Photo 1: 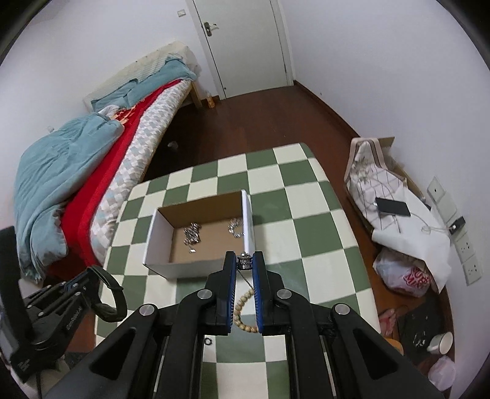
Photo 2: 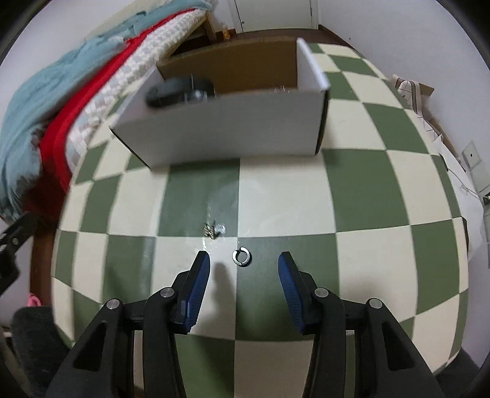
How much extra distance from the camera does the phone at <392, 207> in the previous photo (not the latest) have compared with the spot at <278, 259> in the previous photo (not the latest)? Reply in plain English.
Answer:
8.9 inches more distance.
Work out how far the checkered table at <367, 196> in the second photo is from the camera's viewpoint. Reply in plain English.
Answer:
Looks like 5.2 inches.
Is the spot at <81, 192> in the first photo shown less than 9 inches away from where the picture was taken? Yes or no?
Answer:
no
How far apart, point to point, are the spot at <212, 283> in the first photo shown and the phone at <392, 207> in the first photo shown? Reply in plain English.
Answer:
Approximately 27.9 inches.
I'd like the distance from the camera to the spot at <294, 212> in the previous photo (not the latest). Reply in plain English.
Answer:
It's roughly 13.7 inches from the lens.
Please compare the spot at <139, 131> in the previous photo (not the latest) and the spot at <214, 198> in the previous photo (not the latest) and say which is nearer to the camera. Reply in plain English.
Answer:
The spot at <214, 198> in the previous photo (not the latest) is nearer the lens.
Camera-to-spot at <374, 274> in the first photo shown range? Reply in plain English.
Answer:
Looks like 23.0 inches.
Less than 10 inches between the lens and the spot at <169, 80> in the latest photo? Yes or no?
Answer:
yes
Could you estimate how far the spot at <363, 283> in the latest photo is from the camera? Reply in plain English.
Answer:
Somewhere near 4.3 inches.
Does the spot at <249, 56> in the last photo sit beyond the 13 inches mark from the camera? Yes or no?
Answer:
no
